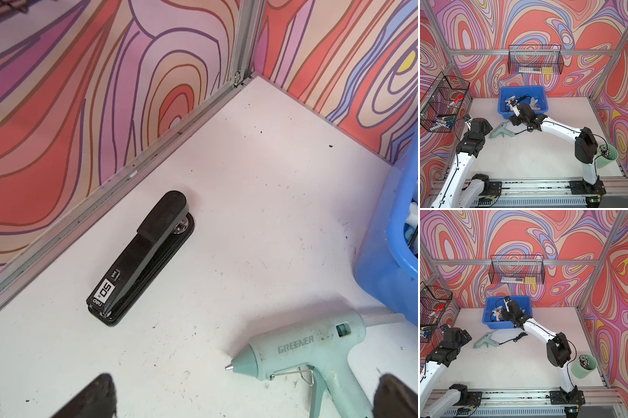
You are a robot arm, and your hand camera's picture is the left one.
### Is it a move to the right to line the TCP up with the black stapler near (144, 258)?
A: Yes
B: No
B: No

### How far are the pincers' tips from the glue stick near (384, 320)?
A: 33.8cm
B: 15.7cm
A: 33.8cm

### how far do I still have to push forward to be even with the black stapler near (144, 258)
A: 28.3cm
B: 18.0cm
B: 18.0cm

